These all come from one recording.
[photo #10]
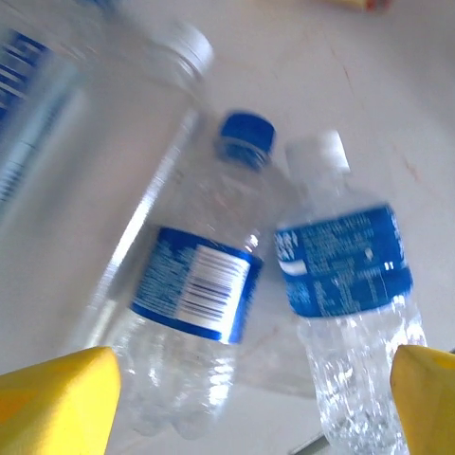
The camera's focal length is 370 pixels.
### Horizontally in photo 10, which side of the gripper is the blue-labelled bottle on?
Right

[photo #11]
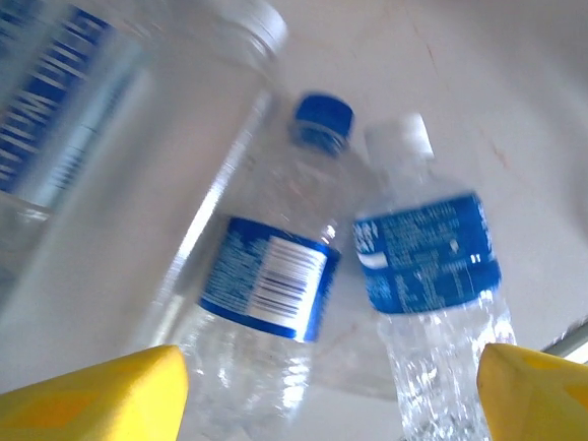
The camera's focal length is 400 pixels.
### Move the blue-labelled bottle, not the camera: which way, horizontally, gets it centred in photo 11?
Left

